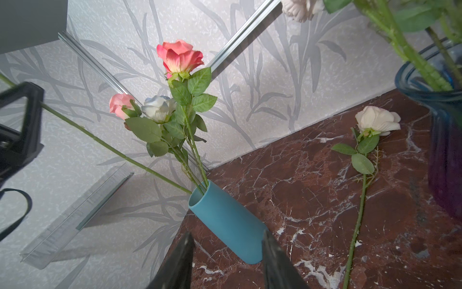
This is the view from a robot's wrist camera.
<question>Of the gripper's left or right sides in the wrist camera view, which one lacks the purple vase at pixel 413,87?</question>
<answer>left</answer>
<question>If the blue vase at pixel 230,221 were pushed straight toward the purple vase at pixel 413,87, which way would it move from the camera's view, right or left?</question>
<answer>right</answer>
